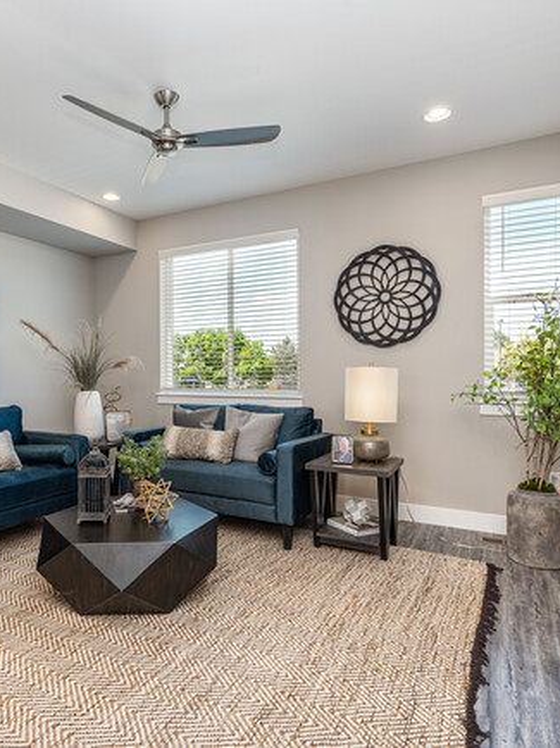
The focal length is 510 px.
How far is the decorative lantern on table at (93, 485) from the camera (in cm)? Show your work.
Edge pixels: (94, 447), (93, 522)
True span ≈ 38.8 cm
Apparent span = √((94 − 93)² + (522 − 447)²) = 75 px
Depth = focal length × true span / apparent span = 510 × 38.8 / 75 = 263.8 cm
